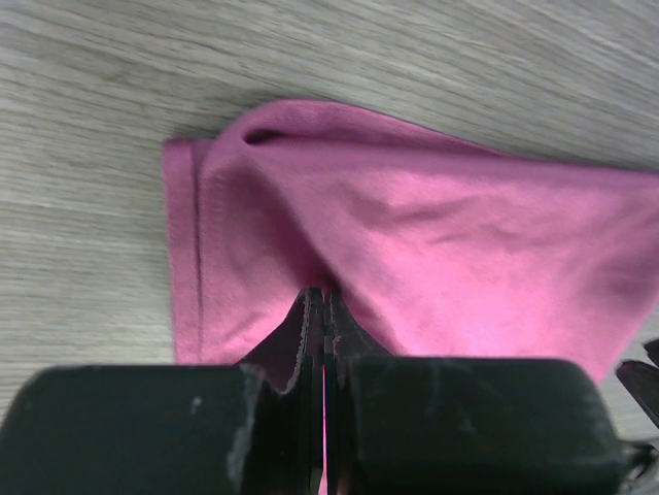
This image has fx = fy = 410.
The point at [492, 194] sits 6.0 inches from the camera.
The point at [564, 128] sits 6.4 inches from the camera.
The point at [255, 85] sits 4.7 inches from the camera.
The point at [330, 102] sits 4.9 inches from the camera.
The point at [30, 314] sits 5.1 inches from the camera.
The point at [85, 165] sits 4.5 inches from the camera.
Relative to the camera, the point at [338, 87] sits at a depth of 5.0 inches.
